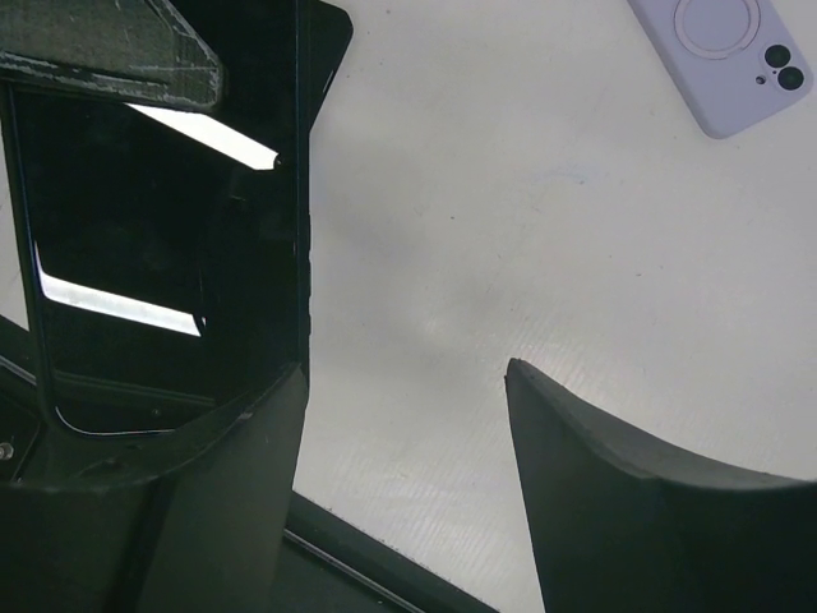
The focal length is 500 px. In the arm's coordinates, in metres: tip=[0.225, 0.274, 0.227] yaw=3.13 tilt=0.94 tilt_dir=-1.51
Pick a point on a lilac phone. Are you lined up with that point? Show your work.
Lilac phone: pixel (734, 58)
Spot straight below the gripper: (436, 354)
Error right in the image ≈ 0.207 m
Error up in the image ≈ 0.204 m
Image right, in the arm's axes = (cos(yaw), sin(yaw)) = (cos(3.13), sin(3.13)) = (-1.000, 0.012)
Image up, in the arm's axes = (-sin(yaw), cos(yaw)) = (-0.012, -1.000)
Move = error right * image right + error up * image up = 0.207 * (-1.000, 0.012) + 0.204 * (-0.012, -1.000) = (-0.209, -0.202) m
Goal = tip + move = (0.225, 0.274) + (-0.209, -0.202) = (0.016, 0.072) m
Length of the move = sqrt((-0.209)^2 + (-0.202)^2) = 0.291 m
Lined up (within 0.02 m)? 0.291 >= 0.02, so no
